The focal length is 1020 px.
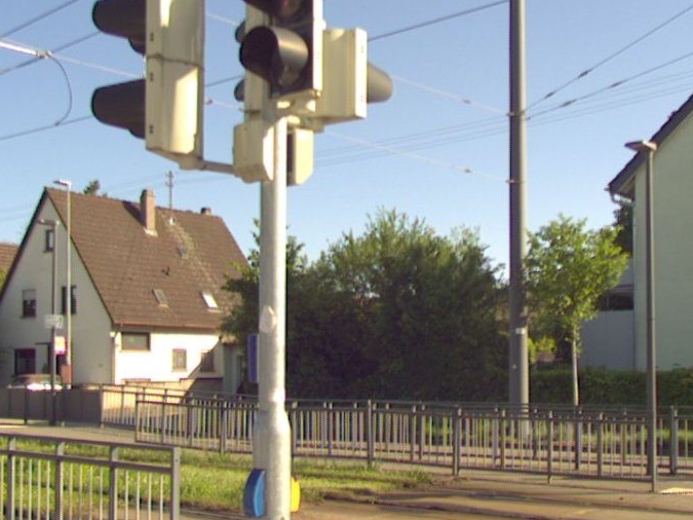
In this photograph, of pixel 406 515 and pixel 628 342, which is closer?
pixel 406 515

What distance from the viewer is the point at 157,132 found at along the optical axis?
4133 millimetres

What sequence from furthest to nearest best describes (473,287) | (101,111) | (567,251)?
(473,287), (567,251), (101,111)

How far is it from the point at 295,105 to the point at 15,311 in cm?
4805

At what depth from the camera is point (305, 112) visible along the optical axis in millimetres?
4399

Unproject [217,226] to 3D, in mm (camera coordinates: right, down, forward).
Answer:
(-7172, -1758, 56721)

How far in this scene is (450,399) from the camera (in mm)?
27857

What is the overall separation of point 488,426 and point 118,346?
110 ft

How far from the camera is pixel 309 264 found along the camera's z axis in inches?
1292

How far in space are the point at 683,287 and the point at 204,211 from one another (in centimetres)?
3287

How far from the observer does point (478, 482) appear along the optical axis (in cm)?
1341

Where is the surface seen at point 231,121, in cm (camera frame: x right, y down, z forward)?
(-50, -57, 447)

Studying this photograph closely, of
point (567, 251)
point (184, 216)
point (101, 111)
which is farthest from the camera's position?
point (184, 216)

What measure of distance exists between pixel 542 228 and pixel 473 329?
6.10 metres

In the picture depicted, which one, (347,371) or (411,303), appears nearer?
(411,303)

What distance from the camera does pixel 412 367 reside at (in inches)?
1127

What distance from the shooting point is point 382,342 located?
29482 mm

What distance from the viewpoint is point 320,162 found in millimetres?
4318

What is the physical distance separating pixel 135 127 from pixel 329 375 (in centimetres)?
2725

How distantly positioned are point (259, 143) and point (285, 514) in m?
6.95

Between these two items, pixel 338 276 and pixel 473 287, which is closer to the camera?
pixel 473 287

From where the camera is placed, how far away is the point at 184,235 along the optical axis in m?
53.8

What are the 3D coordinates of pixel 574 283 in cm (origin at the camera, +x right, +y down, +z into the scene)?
(490, 51, 2228)
